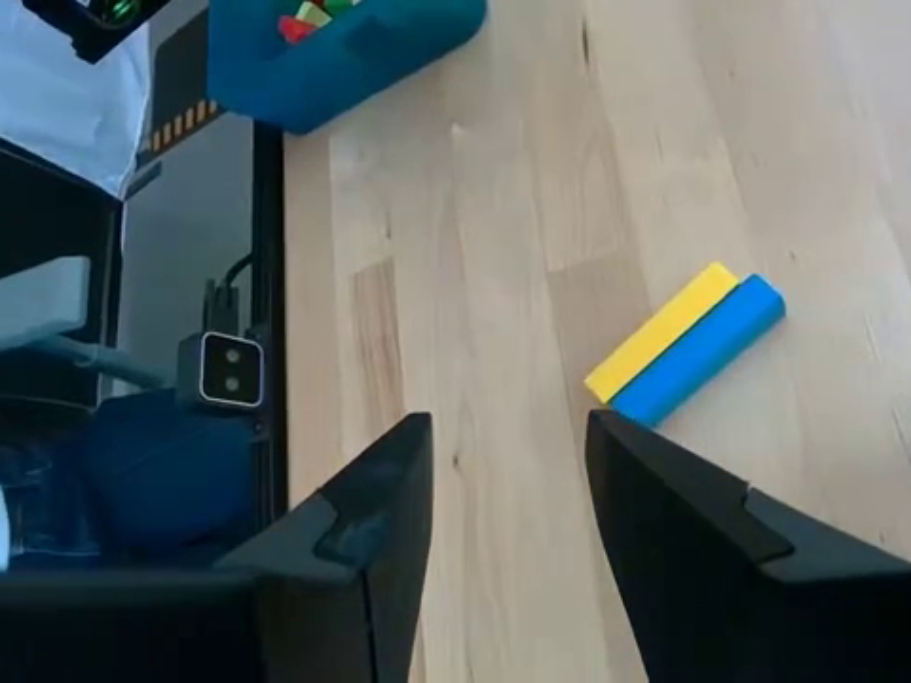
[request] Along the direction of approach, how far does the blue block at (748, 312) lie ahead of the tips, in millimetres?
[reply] 127
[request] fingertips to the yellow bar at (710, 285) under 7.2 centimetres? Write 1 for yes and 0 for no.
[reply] 0
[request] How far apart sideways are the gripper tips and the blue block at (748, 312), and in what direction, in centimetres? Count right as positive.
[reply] 10.4
